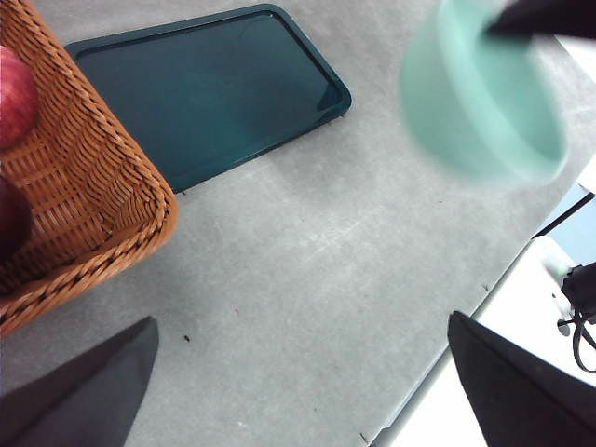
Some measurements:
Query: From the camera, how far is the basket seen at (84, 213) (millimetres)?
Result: 314 mm.
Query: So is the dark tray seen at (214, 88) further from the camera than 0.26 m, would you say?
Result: Yes.
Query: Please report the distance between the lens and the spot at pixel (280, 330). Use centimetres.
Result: Looks like 34.7 cm.
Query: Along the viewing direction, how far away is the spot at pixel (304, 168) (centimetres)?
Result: Approximately 43.0 cm.
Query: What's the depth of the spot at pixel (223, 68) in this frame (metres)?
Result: I'd say 0.438 m.
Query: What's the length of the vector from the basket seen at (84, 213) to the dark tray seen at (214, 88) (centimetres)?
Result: Roughly 18.3 cm.
